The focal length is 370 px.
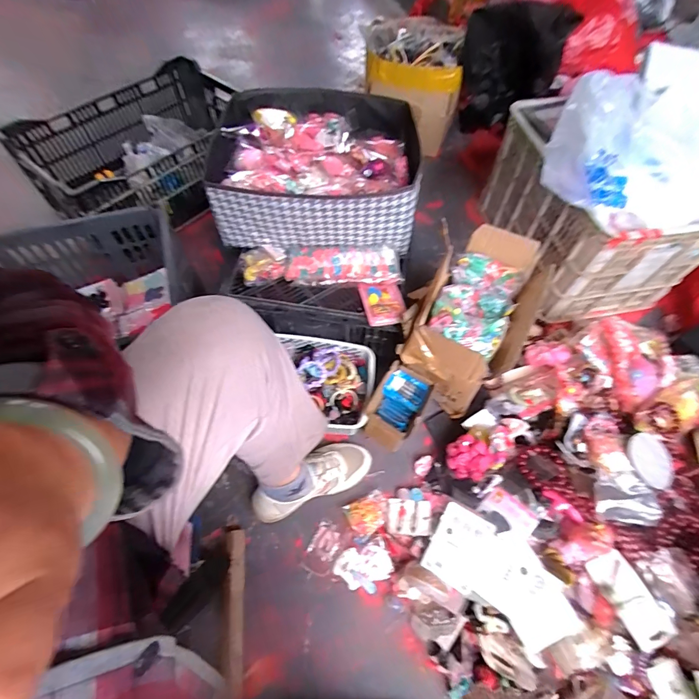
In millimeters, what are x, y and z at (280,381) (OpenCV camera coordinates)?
(-93, 43, 501)

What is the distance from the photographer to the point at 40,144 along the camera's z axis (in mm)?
1102

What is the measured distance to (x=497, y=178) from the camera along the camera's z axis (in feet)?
3.467

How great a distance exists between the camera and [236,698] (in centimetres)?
57.1

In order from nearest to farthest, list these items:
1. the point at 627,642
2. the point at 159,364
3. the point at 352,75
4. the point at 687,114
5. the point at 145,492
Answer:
the point at 145,492 → the point at 159,364 → the point at 627,642 → the point at 687,114 → the point at 352,75

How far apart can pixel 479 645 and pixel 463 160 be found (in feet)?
4.601

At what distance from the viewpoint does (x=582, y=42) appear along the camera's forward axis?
1.106m

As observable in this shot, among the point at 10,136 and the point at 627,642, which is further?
the point at 10,136

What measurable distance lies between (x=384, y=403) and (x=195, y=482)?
1.383ft

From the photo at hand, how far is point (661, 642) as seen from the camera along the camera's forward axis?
57.7 centimetres

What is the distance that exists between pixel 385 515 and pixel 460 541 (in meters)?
0.144

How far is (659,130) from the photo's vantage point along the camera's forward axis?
72.0cm

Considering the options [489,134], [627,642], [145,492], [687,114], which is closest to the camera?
[145,492]

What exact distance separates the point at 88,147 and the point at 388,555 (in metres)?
1.454

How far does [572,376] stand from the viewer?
763 millimetres

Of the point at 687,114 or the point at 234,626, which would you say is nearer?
the point at 234,626

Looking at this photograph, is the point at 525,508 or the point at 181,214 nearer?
the point at 525,508

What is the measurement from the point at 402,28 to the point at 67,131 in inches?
43.51

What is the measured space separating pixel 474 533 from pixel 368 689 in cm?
30.4

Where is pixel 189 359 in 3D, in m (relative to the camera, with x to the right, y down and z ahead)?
(-0.167, 0.010, 0.390)

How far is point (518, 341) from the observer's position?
677mm

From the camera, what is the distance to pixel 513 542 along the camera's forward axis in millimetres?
662

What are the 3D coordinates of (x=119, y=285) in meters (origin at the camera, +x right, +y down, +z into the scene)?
(-0.569, -0.157, 0.921)
